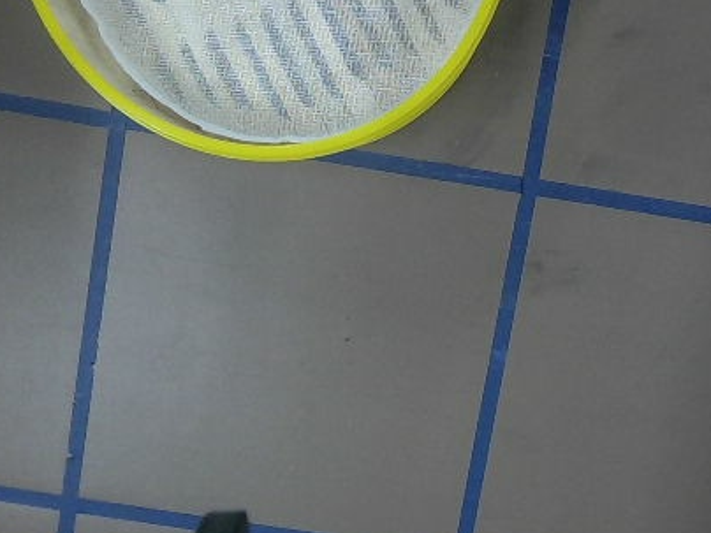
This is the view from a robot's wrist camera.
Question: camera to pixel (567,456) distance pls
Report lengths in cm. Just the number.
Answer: 50.0

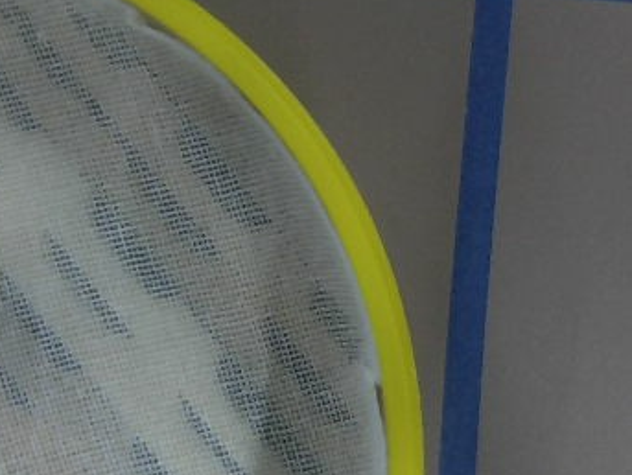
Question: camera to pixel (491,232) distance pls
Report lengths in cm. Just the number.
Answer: 22.5

